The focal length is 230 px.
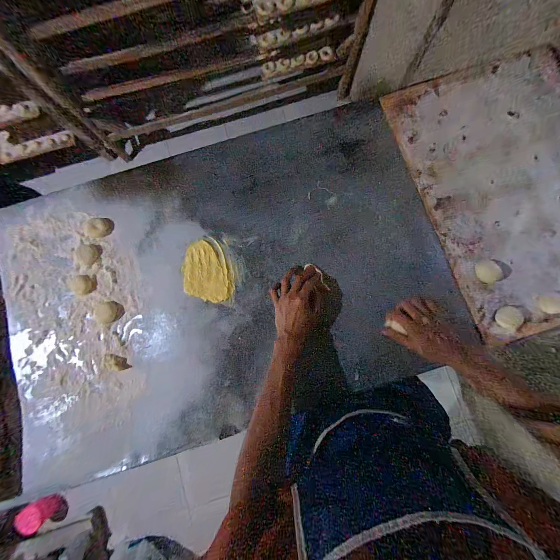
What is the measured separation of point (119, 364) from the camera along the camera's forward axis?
0.507m

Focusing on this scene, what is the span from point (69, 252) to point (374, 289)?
68.4 cm

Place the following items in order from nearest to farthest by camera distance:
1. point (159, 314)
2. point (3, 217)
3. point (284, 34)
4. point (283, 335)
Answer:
point (283, 335)
point (159, 314)
point (3, 217)
point (284, 34)

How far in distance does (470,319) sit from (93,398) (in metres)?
0.815

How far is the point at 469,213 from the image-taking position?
1.687 ft

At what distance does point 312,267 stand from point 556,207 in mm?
550

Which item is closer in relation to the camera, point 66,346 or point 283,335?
point 283,335

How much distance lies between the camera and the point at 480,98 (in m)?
0.552

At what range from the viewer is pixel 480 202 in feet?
1.698

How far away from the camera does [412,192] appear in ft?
1.727

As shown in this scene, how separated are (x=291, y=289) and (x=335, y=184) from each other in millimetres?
274

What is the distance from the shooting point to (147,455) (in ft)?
1.602

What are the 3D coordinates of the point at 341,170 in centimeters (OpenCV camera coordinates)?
(14.4, -25.5, 54.8)

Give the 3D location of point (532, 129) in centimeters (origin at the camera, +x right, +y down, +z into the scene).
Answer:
(57.6, -34.2, 53.6)

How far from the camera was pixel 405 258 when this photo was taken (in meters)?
0.504

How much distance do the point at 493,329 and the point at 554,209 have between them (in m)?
0.302

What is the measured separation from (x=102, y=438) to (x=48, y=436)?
0.412 ft

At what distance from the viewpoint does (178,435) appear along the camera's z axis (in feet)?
1.625

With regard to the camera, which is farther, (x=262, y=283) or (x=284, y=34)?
(x=284, y=34)

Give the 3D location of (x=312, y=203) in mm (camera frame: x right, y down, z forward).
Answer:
(76, -179, 549)

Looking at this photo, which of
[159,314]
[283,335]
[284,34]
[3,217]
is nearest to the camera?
[283,335]

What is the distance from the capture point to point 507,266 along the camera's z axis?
49.8 cm

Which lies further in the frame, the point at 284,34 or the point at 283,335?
the point at 284,34
